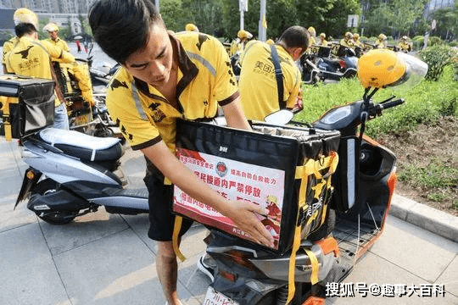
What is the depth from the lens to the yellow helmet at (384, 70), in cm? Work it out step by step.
Edge pixels: (356, 68), (406, 68)
True size across the view ≈ 26.6 cm
Size in pixels = 406 − 356 = 50 px
Focal length ≈ 330 px
Distance = focal length × true size ÷ size in pixels = 330 × 26.6 ÷ 50 = 175.6 cm
